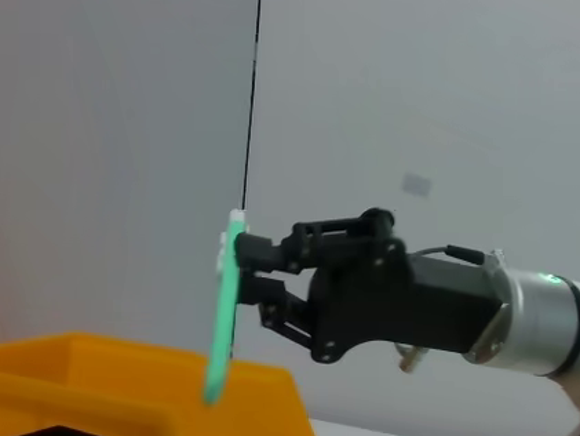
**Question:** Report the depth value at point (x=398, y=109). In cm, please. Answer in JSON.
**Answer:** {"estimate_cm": 91.2}

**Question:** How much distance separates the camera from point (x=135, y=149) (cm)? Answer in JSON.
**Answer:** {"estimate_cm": 76.6}

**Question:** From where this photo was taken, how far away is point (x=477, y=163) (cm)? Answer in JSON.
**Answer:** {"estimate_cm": 88.3}

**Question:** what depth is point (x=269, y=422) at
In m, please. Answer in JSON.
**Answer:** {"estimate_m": 0.559}

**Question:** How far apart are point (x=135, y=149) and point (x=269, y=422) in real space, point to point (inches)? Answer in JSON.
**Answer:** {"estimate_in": 12.3}

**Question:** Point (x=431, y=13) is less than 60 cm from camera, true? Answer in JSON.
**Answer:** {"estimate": false}

